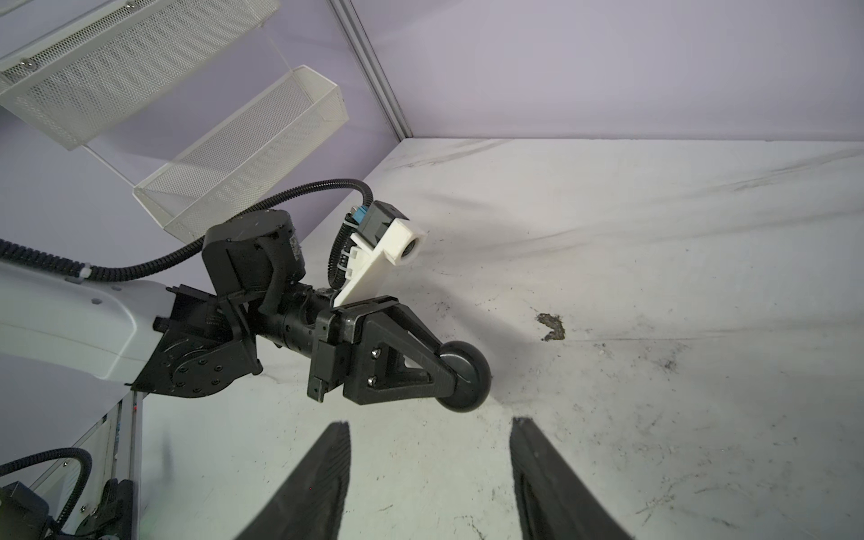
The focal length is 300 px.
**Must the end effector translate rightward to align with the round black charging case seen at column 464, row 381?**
Yes.

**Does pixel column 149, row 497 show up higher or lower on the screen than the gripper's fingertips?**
Lower.

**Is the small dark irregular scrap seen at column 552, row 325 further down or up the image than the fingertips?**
Up.

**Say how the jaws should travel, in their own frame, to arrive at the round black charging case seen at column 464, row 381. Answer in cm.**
2.6 cm right, then 8.3 cm down, then 10.1 cm forward.

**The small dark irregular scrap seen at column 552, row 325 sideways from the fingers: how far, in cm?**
11.7 cm right.

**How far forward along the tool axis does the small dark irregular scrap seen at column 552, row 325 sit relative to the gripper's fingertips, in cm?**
Approximately 17.1 cm.

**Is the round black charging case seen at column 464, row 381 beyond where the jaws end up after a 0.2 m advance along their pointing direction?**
No.

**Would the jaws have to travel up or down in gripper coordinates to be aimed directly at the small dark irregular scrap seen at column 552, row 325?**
Down.

